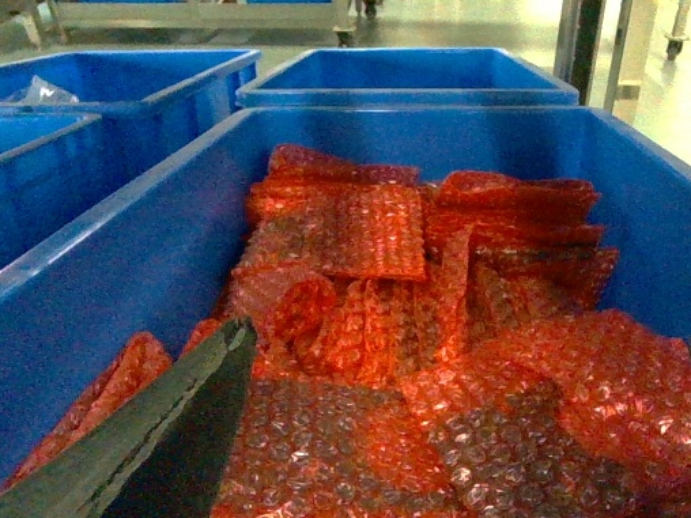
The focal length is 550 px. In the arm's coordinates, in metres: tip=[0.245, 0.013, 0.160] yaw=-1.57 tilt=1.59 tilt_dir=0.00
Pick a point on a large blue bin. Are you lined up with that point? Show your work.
Large blue bin: pixel (144, 238)
Where the gripper would land if it went straight down: below the picture
Offset right in the picture ≈ -0.168 m
Offset up in the picture ≈ 0.183 m
Picture right, in the arm's axes = (cos(yaw), sin(yaw)) = (cos(-1.57), sin(-1.57)) = (0.001, -1.000)
Picture up, in the arm's axes = (-sin(yaw), cos(yaw)) = (1.000, 0.001)
Move = offset right × picture right + offset up × picture up = -0.168 × (0.001, -1.000) + 0.183 × (1.000, 0.001) = (0.183, 0.168) m
New position = tip + move = (0.245, 0.013) + (0.183, 0.168) = (0.428, 0.181) m
Length of the move = √(0.183² + 0.168²) = 0.248 m
Lined up (within 0.02 m)? 0.248 ≥ 0.02, so no
